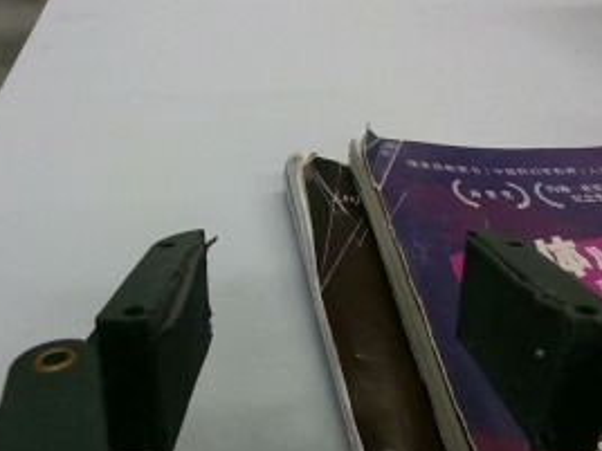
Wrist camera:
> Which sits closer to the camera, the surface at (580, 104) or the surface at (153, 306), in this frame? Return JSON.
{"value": "surface at (153, 306)"}
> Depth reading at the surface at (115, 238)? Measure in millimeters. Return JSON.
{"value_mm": 167}
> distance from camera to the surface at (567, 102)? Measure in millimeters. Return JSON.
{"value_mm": 265}
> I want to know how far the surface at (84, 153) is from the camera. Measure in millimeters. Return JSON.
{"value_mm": 200}
